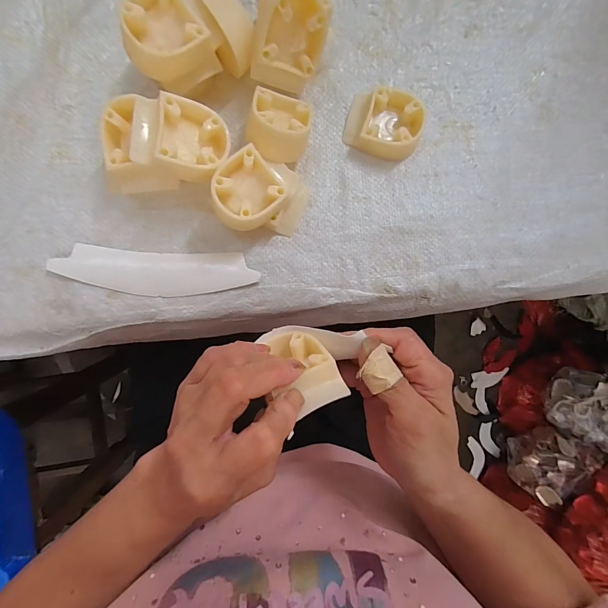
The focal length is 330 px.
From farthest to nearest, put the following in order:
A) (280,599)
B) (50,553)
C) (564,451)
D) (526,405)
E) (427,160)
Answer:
(526,405) → (564,451) → (427,160) → (50,553) → (280,599)

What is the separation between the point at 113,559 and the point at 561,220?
0.419 m

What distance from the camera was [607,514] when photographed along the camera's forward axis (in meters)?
0.750

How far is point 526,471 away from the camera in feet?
2.911

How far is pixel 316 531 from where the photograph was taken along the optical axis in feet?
0.780

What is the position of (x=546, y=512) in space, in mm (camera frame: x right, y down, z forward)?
(646, 555, 883)

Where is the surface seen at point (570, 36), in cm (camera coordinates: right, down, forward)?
(23.9, -24.0, 29.8)

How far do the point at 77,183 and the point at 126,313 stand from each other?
111 mm

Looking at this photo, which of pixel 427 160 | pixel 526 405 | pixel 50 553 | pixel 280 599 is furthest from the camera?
pixel 526 405

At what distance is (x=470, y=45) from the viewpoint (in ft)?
0.957

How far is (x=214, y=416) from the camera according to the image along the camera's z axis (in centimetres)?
15.8

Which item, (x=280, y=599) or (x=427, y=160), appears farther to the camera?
(x=427, y=160)

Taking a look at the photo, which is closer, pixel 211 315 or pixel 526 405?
pixel 211 315

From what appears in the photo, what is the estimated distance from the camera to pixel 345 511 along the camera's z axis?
0.244 meters

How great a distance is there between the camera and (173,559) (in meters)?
0.218

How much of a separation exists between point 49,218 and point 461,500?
1.189 feet

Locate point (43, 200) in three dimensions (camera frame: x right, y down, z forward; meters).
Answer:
(-0.206, -0.082, 0.262)

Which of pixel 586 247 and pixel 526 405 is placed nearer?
pixel 586 247

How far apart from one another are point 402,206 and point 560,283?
0.157 metres

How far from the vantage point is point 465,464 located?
3.436ft

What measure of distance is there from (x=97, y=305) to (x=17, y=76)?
7.50 inches

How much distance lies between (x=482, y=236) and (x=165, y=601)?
0.338 metres

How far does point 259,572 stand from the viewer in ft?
0.653
